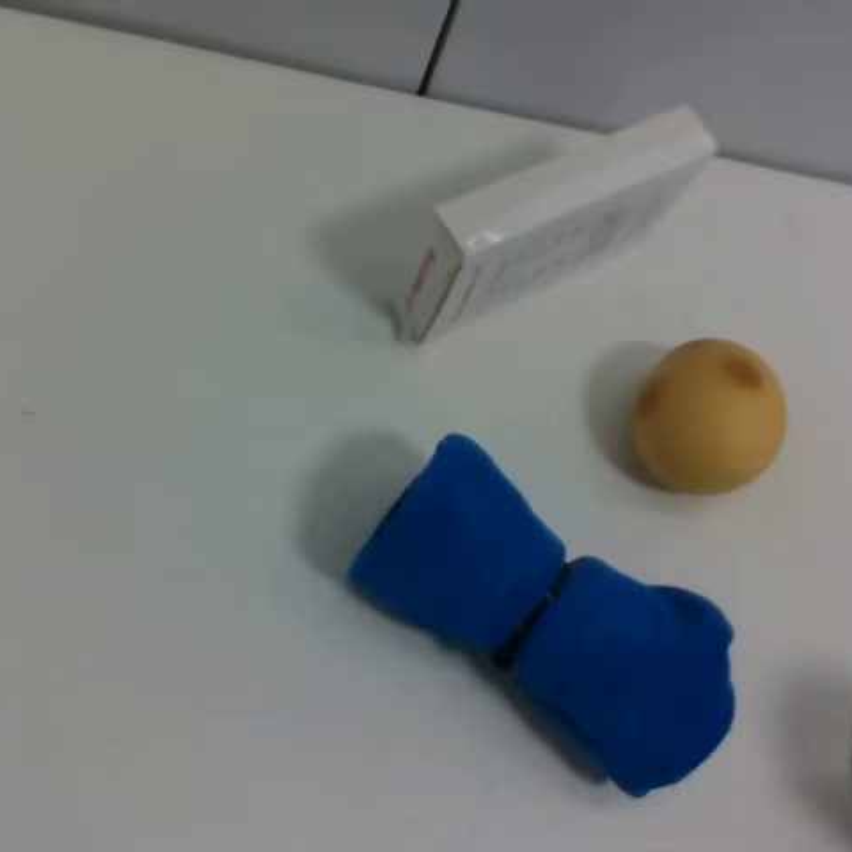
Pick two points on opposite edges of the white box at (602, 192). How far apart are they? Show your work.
Physical span ≈ 14.9 cm
Edges: (408, 284), (713, 141)
Apparent span = √((713 - 408)² + (284 - 141)²) = 337 px
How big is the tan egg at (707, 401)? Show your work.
Physical span ≈ 6.7 cm
Edges: (707, 339), (707, 494)
Apparent span = 494 - 339 = 155 px
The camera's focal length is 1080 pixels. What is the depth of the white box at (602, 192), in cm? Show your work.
Distance from the camera = focal length · physical span / apparent span = 1080 · 14.9 / 337 = 47.8 cm
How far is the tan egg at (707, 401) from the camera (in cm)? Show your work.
Distance from the camera = focal length · physical span / apparent span = 1080 · 6.7 / 155 = 46.7 cm
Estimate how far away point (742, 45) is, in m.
0.53
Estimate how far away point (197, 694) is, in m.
0.39
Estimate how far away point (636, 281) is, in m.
0.54
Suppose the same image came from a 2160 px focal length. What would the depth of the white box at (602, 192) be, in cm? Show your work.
Distance from the camera = focal length · physical span / apparent span = 2160 · 14.9 / 337 = 95.5 cm
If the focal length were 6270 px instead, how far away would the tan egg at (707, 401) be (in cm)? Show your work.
Distance from the camera = focal length · physical span / apparent span = 6270 · 6.7 / 155 = 271.0 cm
